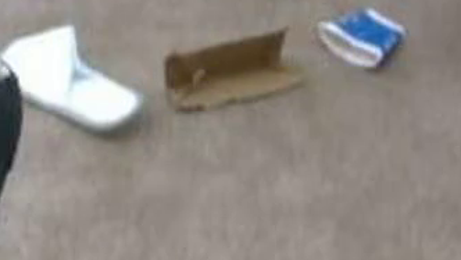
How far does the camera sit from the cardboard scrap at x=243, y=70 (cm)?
103.5
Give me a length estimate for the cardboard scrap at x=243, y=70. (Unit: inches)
7.4
